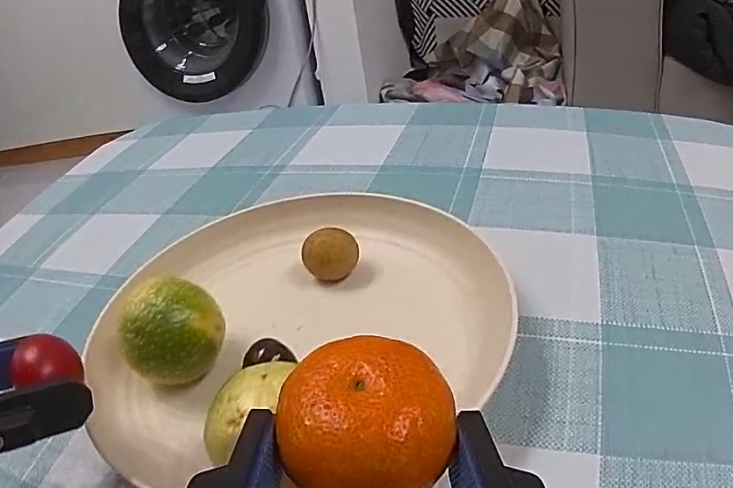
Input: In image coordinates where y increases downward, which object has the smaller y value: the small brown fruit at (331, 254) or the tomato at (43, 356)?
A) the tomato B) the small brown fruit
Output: B) the small brown fruit
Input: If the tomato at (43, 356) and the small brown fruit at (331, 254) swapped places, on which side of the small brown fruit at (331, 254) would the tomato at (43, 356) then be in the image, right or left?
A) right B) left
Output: A) right
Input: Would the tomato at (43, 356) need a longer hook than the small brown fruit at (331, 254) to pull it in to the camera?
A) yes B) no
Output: B) no
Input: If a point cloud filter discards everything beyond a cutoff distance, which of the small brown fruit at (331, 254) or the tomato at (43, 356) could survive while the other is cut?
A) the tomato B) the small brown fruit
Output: A) the tomato
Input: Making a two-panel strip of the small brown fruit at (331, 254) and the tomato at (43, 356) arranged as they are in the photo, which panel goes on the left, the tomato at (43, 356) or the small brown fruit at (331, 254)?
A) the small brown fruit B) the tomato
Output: B) the tomato
